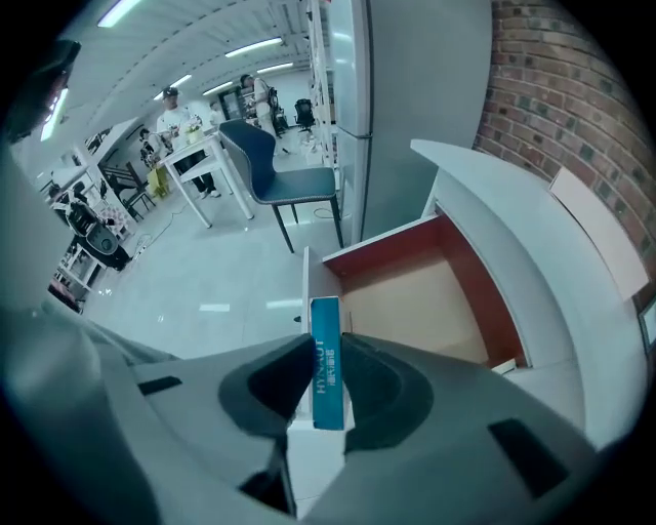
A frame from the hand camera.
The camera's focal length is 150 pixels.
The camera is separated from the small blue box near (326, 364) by 10.2 centimetres.
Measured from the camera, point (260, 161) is 73.0 centimetres away.
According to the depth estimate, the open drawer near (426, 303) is 29.0 centimetres from the camera.
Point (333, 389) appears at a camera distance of 9.8 centimetres.
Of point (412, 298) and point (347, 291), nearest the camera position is point (412, 298).
